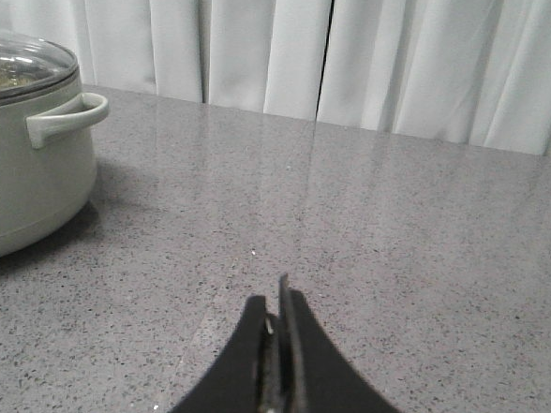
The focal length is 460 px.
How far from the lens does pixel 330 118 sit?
76.1 centimetres

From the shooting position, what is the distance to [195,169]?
22.16 inches

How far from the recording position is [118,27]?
0.77m

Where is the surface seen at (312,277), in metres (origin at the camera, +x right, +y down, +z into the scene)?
(0.032, 0.061, 0.397)

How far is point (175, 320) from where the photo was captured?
33.8cm

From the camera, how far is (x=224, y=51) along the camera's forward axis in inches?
29.50

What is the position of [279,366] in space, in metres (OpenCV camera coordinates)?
(0.001, 0.034, 0.100)

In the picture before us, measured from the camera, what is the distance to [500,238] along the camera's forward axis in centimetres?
48.6

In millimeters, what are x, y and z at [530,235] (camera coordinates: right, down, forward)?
(269, 31, 496)

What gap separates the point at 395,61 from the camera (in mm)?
695

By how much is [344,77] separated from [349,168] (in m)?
0.19

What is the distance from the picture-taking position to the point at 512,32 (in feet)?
2.13

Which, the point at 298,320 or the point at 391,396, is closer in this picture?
the point at 298,320

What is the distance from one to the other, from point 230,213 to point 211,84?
14.76 inches

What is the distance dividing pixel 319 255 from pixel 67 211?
225 millimetres

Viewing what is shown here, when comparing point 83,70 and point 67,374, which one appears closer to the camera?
point 67,374

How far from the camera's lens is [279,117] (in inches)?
30.18

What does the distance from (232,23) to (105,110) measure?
424 mm

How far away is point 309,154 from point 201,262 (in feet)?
0.95

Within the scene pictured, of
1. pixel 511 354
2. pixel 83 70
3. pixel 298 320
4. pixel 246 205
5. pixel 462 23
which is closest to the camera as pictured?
pixel 298 320

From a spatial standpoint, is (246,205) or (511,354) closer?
(511,354)

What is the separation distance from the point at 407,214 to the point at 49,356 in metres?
0.37

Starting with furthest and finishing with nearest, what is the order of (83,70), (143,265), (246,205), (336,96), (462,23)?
(83,70) > (336,96) > (462,23) > (246,205) > (143,265)
